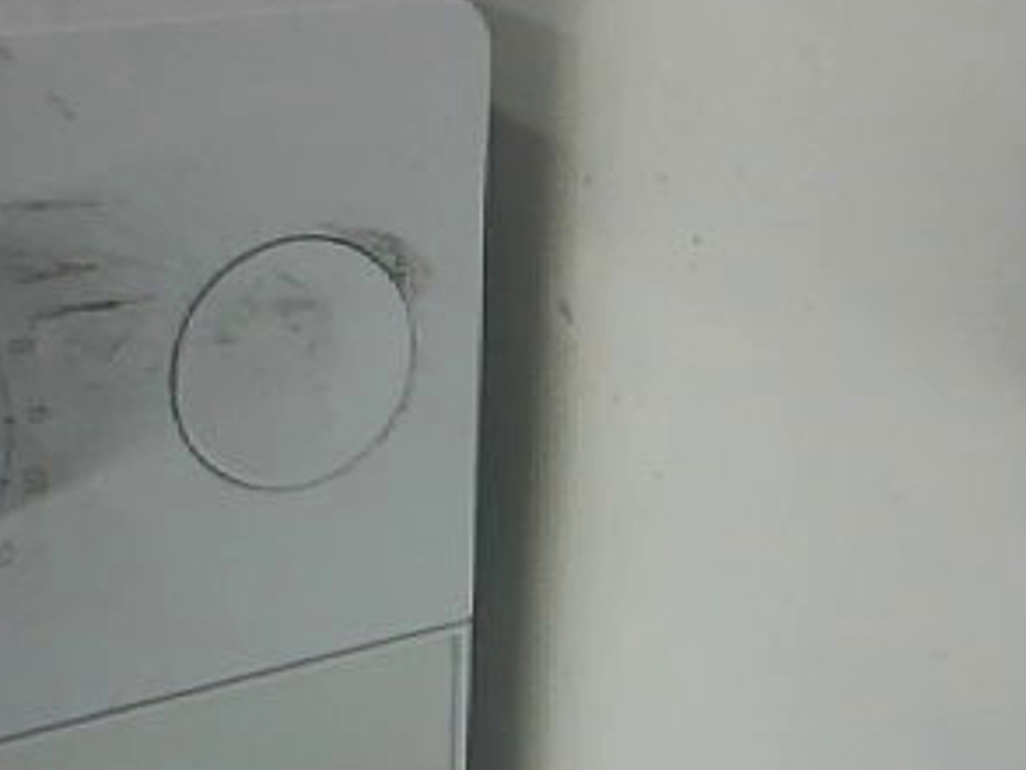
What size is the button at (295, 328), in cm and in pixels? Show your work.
Physical size ~ 3.5 cm
Edge pixels: (295, 236), (295, 488)
Size in the image = 488 - 236 = 252 px
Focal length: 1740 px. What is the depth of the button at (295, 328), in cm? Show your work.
Distance from the camera = focal length * physical size / size in the image = 1740 * 3.5 / 252 = 24.2 cm
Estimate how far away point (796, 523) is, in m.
0.22
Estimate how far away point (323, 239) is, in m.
0.23
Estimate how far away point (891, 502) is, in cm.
20.1
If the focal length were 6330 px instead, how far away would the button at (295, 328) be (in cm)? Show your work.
Distance from the camera = focal length * physical size / size in the image = 6330 * 3.5 / 252 = 87.9 cm
